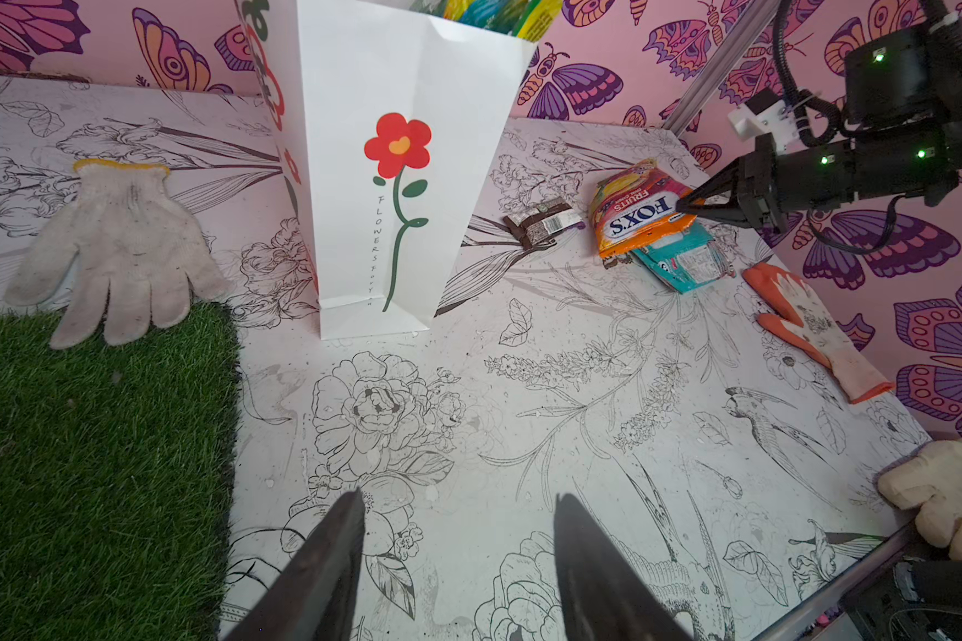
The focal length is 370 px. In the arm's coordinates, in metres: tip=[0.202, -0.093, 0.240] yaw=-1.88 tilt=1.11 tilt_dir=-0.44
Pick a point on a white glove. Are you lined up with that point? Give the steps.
White glove: pixel (135, 238)
Where the gripper would land if lowered straight down: (372, 568)
Offset right in the image ≈ -0.255 m
Offset up in the image ≈ 0.247 m
Image right, in the arm's axes = (cos(yaw), sin(yaw)) = (cos(-1.88), sin(-1.88)) = (-0.304, -0.953)
Image up, in the arm's axes = (-sin(yaw), cos(yaw)) = (0.953, -0.304)
Move = offset right * image right + offset up * image up = -0.255 * (-0.304, -0.953) + 0.247 * (0.953, -0.304) = (0.313, 0.168) m
Target = tip + move = (0.202, -0.093) + (0.313, 0.168) = (0.515, 0.075) m
Length of the move = sqrt(0.313^2 + 0.168^2) = 0.355 m
Lined up (within 0.02 m)? 0.355 >= 0.02, so no
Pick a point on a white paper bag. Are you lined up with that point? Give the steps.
White paper bag: pixel (388, 87)
Where the gripper would land if lowered straight down: (372, 568)
Offset right in the image ≈ -0.035 m, after correcting for the viewing angle (in raw pixels, the point is right of the landing spot)
Offset up in the image ≈ 0.183 m
Image right, in the arm's axes = (cos(yaw), sin(yaw)) = (cos(-1.88), sin(-1.88)) = (-0.304, -0.953)
Image up, in the arm's axes = (-sin(yaw), cos(yaw)) = (0.953, -0.304)
Move = offset right * image right + offset up * image up = -0.035 * (-0.304, -0.953) + 0.183 * (0.953, -0.304) = (0.185, -0.022) m
Target = tip + move = (0.202, -0.093) + (0.185, -0.022) = (0.387, -0.115) m
Length of the move = sqrt(0.185^2 + (-0.022)^2) = 0.186 m
Lined up (within 0.02 m)? 0.186 >= 0.02, so no
